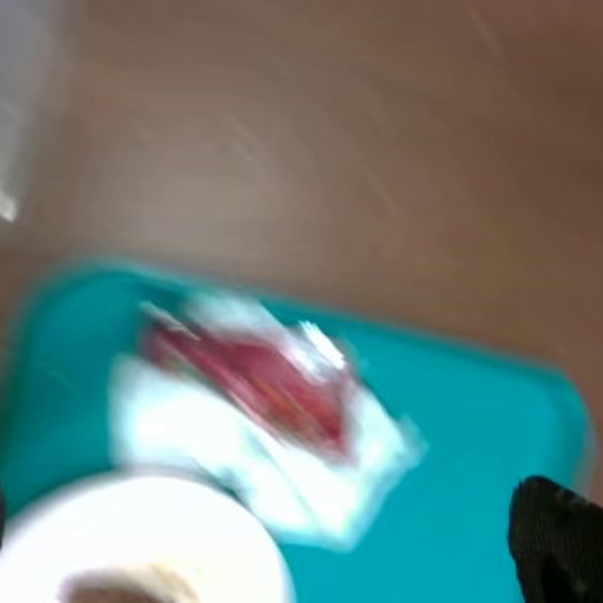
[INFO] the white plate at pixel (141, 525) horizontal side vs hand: left
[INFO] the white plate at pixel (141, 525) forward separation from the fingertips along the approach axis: 0.156 m
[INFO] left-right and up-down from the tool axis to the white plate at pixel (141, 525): 0.069 m left and 0.182 m down
